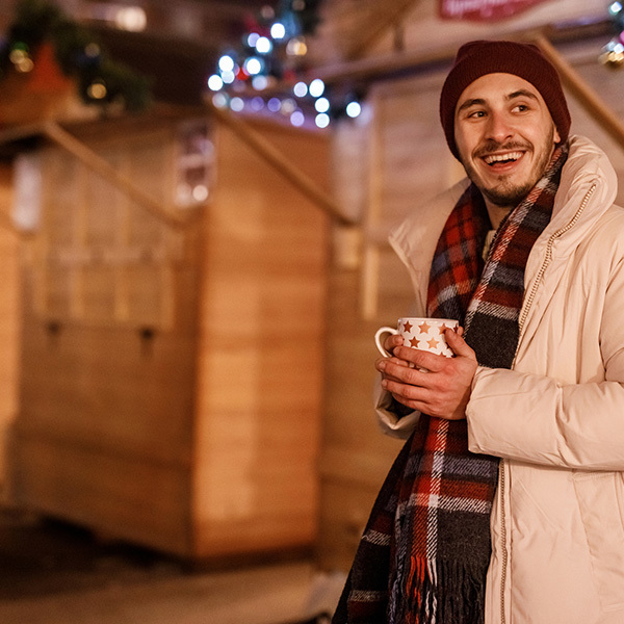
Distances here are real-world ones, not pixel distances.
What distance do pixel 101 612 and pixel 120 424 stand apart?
4.38 ft

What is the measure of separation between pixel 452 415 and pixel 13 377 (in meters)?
5.54

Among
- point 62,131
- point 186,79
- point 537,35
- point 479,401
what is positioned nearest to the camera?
point 479,401

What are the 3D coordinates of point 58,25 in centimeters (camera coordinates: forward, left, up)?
(458, 129, 146)

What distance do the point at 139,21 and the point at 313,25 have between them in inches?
149

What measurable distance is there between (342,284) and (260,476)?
1.22 metres

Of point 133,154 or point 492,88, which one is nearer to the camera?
point 492,88

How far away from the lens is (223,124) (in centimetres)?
452

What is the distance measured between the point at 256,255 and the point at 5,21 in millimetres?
2324

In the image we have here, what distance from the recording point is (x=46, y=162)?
227 inches

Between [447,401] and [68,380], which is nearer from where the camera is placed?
[447,401]

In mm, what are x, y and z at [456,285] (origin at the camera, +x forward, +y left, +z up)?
(1632, -261, 48)

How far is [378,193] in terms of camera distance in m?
4.00

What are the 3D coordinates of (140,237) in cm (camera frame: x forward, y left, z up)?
(499, 95, 41)

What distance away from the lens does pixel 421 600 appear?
4.78 feet

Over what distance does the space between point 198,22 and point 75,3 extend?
1.18m

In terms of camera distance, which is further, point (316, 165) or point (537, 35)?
point (316, 165)

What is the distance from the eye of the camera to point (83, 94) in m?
4.69

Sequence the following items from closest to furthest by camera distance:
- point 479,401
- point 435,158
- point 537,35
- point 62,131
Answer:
1. point 479,401
2. point 537,35
3. point 435,158
4. point 62,131

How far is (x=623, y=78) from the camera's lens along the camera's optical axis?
3.02 metres

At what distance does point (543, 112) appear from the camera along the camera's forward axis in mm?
1659

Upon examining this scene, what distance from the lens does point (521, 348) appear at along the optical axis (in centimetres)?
147

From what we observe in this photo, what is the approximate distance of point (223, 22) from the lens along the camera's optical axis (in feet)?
24.6
